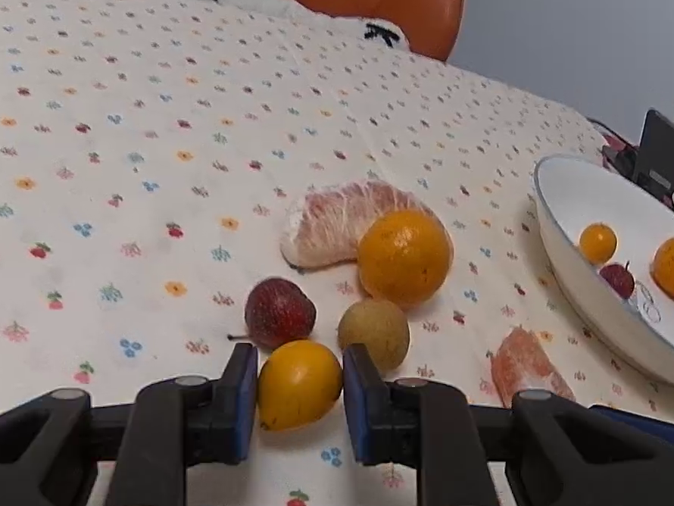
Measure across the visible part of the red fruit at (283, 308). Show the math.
Actual span ≈ 2.3 cm
Edge pixels: (245, 323), (309, 299)
Span in the image = √((309 - 245)² + (323 - 299)²) = 68 px
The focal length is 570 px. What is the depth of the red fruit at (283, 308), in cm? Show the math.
Distance = focal length × actual span / span in the image = 570 × 2.3 / 68 = 19.3 cm
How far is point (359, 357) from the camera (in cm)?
13.7
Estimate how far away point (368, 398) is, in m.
0.112
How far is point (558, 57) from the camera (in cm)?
126.6
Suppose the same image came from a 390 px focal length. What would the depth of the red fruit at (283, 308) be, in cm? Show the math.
Distance = focal length × actual span / span in the image = 390 × 2.3 / 68 = 13.2 cm
